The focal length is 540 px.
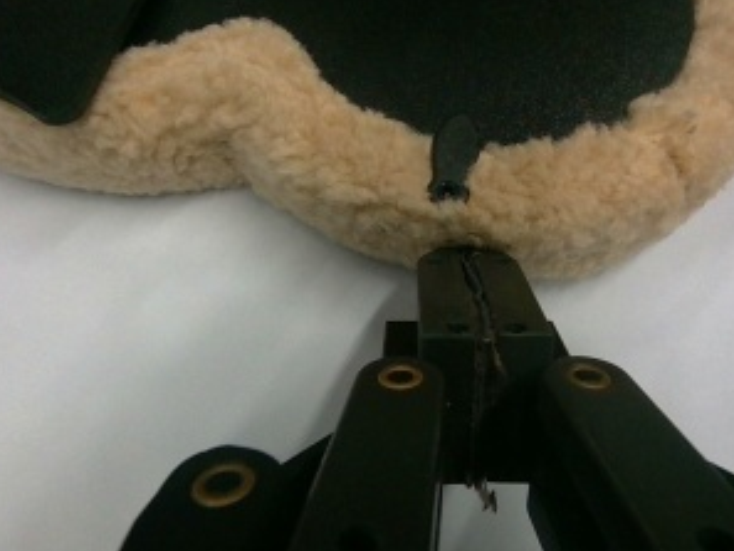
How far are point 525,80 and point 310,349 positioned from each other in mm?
74

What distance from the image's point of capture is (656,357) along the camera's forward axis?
10.5 cm

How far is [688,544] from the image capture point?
0.044 meters

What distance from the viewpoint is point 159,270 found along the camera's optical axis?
0.124 metres

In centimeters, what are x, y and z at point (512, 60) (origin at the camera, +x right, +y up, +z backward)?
(3.3, 4.8, -11.8)

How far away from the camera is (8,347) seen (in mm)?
120

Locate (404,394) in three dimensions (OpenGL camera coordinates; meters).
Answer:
(0.005, -0.015, -0.066)

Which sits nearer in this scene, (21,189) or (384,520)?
(384,520)

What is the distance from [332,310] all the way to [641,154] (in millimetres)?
68

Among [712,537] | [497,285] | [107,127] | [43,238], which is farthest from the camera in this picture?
[43,238]

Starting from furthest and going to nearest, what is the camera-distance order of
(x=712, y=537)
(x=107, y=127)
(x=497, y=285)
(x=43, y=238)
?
(x=43, y=238) > (x=107, y=127) > (x=497, y=285) > (x=712, y=537)

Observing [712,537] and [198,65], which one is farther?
[198,65]

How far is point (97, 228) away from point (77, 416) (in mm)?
44

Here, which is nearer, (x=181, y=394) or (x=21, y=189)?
(x=181, y=394)

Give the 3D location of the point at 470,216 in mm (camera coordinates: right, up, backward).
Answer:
(19, 11, -95)

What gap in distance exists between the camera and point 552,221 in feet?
0.305

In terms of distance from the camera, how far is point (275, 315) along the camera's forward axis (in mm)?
117

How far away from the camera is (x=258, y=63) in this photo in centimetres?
10.4

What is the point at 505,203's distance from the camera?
0.310ft

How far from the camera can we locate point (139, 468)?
0.348 feet

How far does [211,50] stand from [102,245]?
0.167ft

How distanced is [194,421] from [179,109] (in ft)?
0.207
